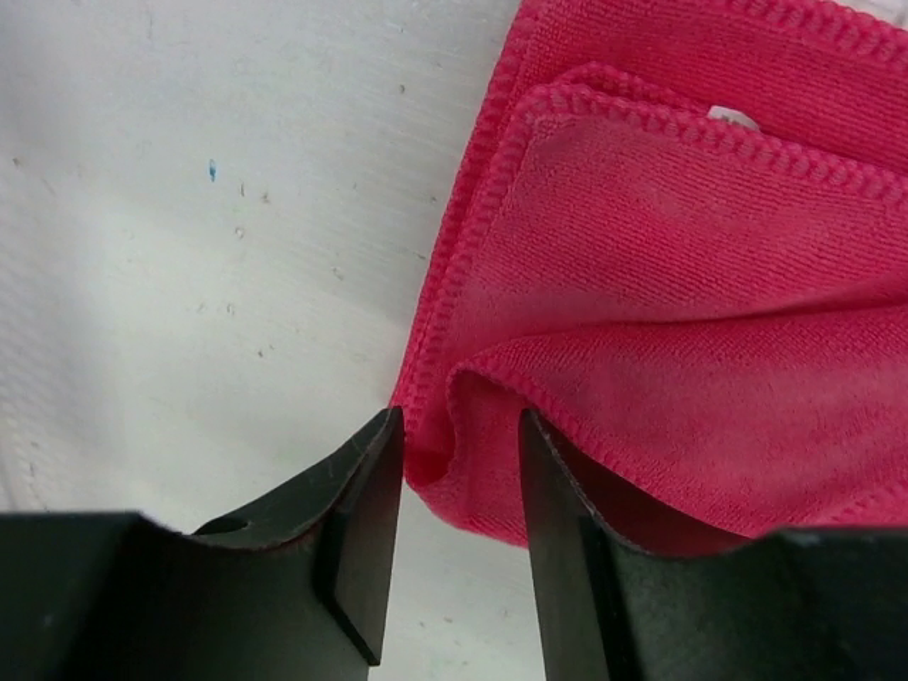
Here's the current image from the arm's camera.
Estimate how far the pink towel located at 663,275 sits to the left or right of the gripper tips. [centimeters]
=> right: 5
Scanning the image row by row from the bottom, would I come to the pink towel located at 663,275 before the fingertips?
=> no
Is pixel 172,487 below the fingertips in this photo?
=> yes
